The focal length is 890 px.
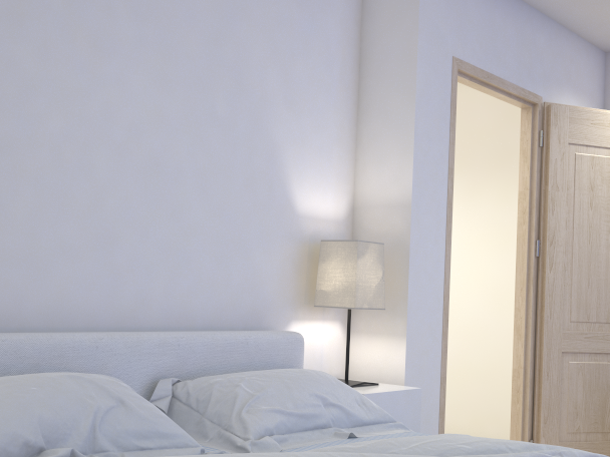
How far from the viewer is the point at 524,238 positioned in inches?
184

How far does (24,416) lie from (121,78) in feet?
4.22

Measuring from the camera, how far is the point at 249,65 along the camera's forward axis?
11.2 feet

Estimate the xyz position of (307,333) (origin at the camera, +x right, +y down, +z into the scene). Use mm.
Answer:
(10, 435, 3677)

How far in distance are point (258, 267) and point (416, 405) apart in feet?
2.79

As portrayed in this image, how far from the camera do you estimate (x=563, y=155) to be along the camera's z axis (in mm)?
4718

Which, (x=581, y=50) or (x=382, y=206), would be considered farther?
(x=581, y=50)

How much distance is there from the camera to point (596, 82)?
17.5ft

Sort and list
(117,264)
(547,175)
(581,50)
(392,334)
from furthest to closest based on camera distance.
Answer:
1. (581,50)
2. (547,175)
3. (392,334)
4. (117,264)

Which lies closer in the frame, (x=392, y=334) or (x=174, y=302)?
(x=174, y=302)

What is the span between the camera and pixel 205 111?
3235mm

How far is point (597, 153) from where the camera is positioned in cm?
480

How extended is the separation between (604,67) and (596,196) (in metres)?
1.07

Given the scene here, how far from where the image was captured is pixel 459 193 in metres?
6.00

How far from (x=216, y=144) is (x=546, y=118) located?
217 centimetres

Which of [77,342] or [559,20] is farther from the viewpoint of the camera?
[559,20]

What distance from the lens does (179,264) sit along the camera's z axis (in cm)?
313

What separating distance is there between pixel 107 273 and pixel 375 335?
4.46ft

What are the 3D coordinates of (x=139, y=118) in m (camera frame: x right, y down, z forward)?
(-0.56, -0.37, 3.00)

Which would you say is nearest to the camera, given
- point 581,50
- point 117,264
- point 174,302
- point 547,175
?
point 117,264

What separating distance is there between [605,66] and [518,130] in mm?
656

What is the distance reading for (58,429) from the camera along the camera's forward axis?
2.12 meters

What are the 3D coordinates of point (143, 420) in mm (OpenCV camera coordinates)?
(-425, 506, 2324)
